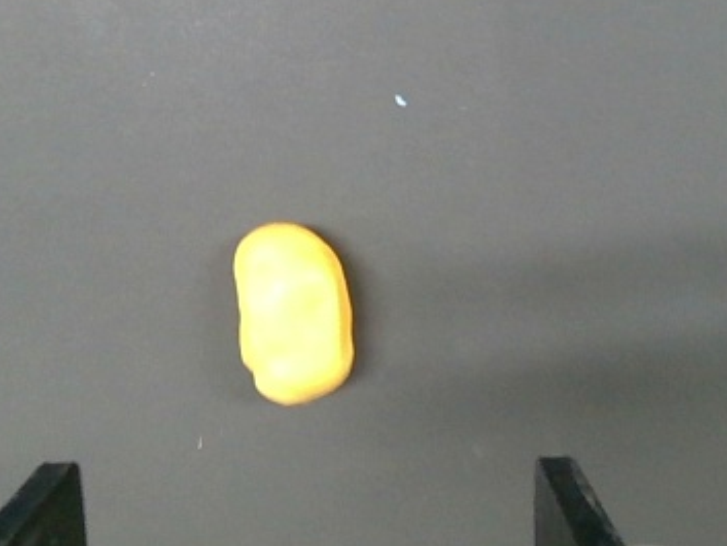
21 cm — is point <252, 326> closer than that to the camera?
no
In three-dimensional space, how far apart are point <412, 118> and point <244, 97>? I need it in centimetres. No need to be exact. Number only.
9
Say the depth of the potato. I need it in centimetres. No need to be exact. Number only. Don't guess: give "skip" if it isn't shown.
41
